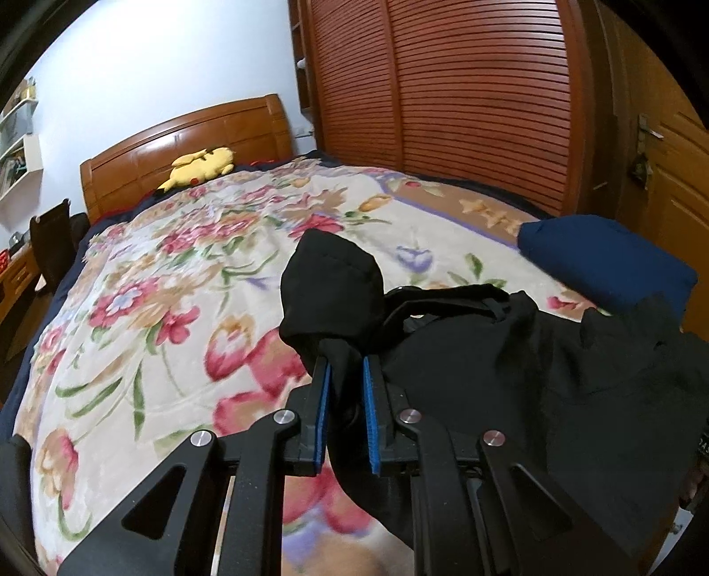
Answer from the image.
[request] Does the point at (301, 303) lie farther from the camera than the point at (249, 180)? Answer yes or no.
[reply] no
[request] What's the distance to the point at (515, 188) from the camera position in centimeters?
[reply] 59.2cm
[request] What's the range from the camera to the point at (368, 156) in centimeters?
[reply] 108.4cm
